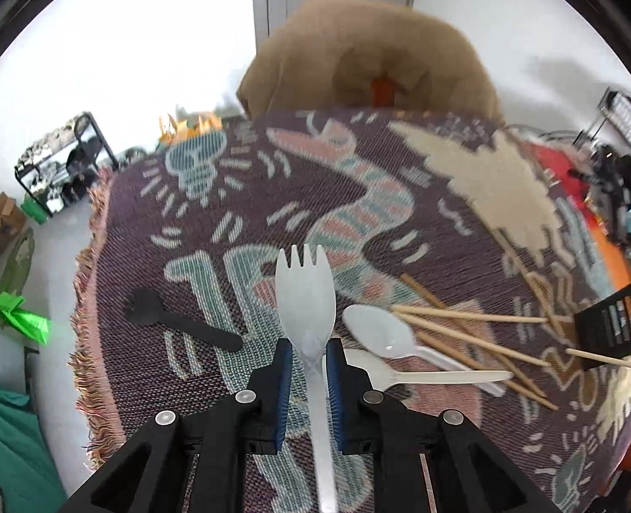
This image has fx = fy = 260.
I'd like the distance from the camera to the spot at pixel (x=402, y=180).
The depth is 26.2 centimeters.

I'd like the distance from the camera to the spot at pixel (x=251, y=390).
The depth is 7.7 centimeters.

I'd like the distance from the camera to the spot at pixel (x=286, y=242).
The depth is 21.6 centimeters.

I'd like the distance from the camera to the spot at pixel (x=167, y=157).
The depth is 27.0 centimeters.

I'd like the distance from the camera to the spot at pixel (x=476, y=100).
The depth is 40.8 centimeters.

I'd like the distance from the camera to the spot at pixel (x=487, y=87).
The depth is 38.9 centimeters.

